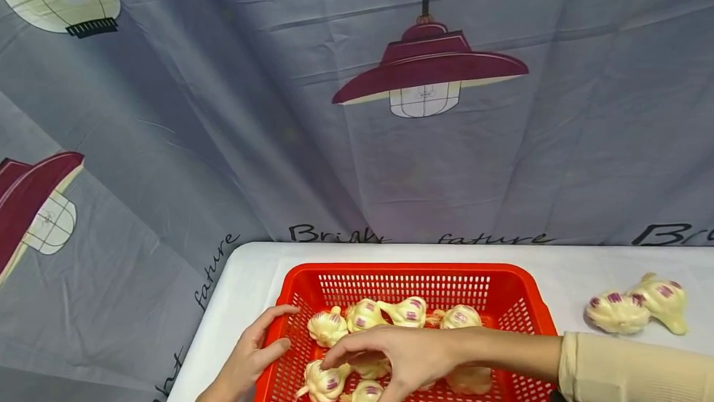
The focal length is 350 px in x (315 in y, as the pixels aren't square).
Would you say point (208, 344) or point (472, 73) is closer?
point (472, 73)

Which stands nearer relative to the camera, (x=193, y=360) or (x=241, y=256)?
(x=193, y=360)

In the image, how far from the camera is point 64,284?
1.100 ft

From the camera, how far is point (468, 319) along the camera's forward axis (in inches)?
19.21

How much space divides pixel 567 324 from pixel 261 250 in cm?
53.5

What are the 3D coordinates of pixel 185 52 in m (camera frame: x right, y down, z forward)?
(-0.193, -0.185, 0.377)

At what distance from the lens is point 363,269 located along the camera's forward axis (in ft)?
1.912

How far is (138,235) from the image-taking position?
0.460 metres

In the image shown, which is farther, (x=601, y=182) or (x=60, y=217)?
(x=601, y=182)

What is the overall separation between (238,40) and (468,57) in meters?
0.248

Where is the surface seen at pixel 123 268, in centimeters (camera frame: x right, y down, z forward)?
(-30.8, 9.9, 42.1)

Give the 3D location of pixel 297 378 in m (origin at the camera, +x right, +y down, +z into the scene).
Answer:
(-0.084, 0.275, 0.466)

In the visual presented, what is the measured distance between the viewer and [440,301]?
55.6 centimetres

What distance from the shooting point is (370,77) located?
1.297ft

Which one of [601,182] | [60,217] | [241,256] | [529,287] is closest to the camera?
[60,217]

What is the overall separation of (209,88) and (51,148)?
188mm

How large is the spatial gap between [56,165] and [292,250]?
0.424 m

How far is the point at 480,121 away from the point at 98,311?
1.715 ft

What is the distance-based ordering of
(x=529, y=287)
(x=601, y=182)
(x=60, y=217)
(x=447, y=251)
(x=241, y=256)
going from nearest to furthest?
(x=60, y=217)
(x=529, y=287)
(x=601, y=182)
(x=447, y=251)
(x=241, y=256)

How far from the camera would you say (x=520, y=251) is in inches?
24.77

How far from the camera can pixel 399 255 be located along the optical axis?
60.8cm

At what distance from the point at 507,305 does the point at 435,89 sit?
34.5 cm

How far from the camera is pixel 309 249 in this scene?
0.681 metres
